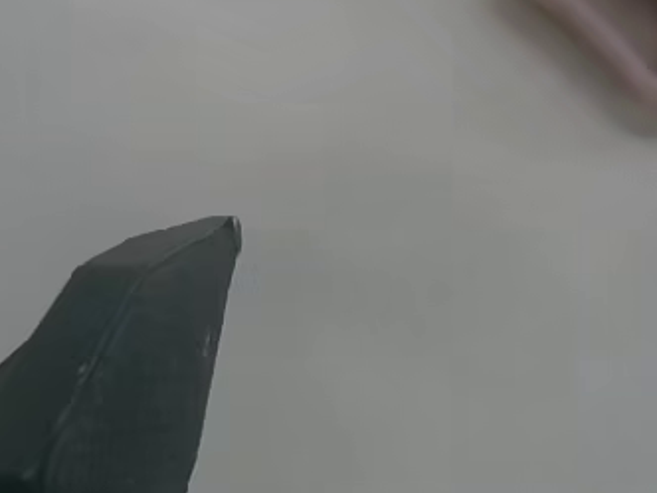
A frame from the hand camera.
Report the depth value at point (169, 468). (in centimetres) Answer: 8.0
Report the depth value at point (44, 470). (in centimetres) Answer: 6.1
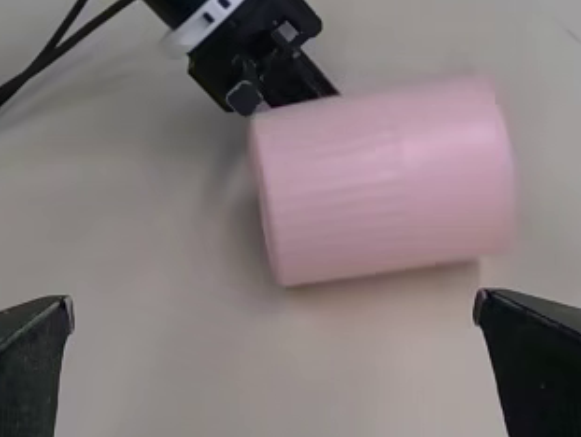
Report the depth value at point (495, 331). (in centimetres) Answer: 10.0
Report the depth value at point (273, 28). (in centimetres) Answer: 31.8
